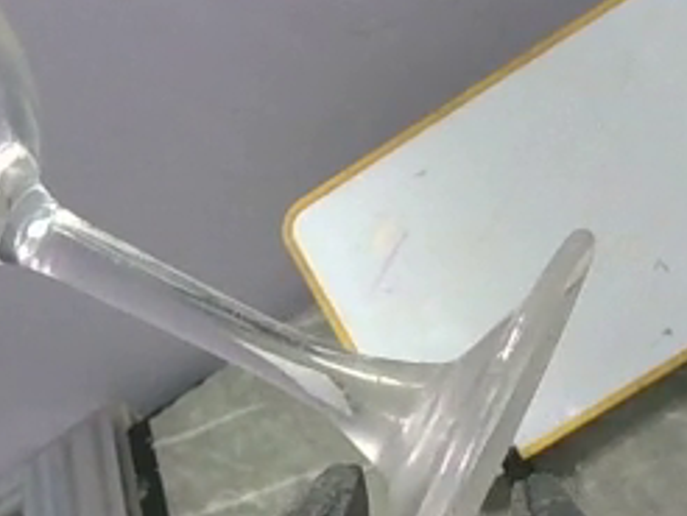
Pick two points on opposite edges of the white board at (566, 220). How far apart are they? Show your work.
Physical span ≈ 20.8 cm
Edges: (480, 87), (665, 372)
Apparent span = √((665 − 480)² + (372 − 87)²) = 340 px
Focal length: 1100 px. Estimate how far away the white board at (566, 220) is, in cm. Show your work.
Distance from the camera = focal length × physical span / apparent span = 1100 × 20.8 / 340 = 67.3 cm
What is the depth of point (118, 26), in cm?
70.9
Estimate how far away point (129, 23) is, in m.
0.711
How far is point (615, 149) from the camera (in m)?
0.654
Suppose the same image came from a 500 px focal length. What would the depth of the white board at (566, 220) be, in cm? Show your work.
Distance from the camera = focal length × physical span / apparent span = 500 × 20.8 / 340 = 30.6 cm
